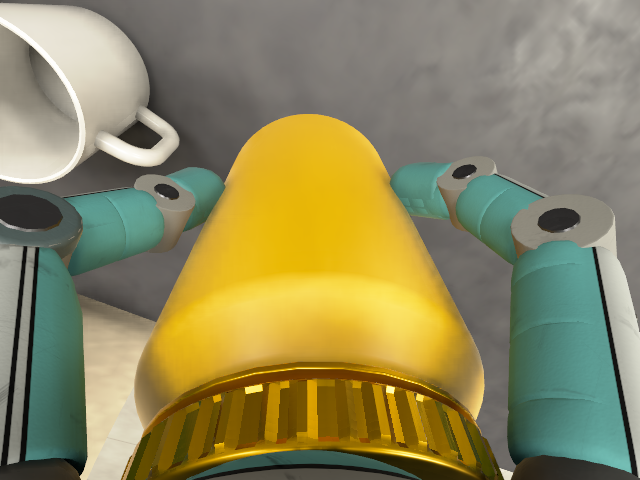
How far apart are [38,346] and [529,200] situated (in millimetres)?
117

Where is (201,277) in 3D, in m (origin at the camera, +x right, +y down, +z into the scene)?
(-0.029, 0.009, 0.085)

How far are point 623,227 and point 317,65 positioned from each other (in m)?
0.339

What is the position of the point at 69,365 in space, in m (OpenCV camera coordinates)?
(-0.046, 0.023, 0.065)

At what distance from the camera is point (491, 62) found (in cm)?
26.6

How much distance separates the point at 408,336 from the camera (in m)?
0.073

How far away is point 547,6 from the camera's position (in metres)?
0.247

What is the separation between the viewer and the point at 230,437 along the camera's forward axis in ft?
0.178

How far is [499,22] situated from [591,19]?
6.6 centimetres

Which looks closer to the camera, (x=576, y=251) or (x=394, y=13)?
(x=576, y=251)

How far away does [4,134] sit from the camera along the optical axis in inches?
8.90

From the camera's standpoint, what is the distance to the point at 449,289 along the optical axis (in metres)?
0.394

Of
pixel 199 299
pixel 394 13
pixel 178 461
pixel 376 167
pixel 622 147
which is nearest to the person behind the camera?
pixel 178 461

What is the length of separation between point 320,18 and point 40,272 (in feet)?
0.813

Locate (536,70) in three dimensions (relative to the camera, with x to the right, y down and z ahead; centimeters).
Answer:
(16.7, -13.0, 27.0)

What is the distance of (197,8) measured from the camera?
0.802 feet

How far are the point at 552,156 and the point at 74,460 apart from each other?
14.47 inches

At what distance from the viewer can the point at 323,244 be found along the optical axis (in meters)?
0.084

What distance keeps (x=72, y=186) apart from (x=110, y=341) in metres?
0.159

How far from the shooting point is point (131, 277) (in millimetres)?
377

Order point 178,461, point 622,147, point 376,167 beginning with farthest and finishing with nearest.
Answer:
point 622,147 → point 376,167 → point 178,461

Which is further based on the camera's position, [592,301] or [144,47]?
[144,47]

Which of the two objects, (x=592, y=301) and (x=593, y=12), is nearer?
(x=592, y=301)
